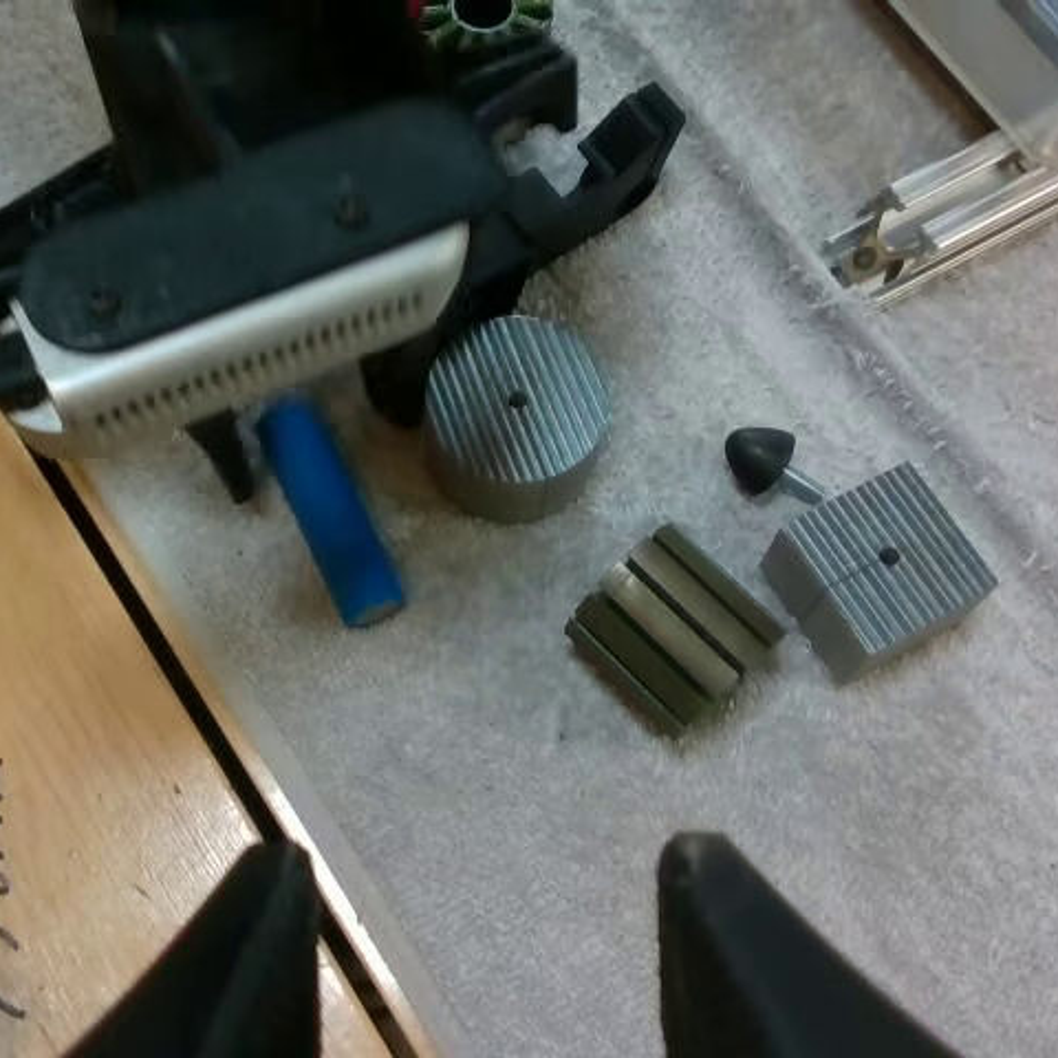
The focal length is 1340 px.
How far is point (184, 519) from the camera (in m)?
0.374
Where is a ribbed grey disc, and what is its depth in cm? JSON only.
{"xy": [516, 395], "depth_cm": 35.6}
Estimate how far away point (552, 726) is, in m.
0.354
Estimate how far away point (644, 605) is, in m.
0.334
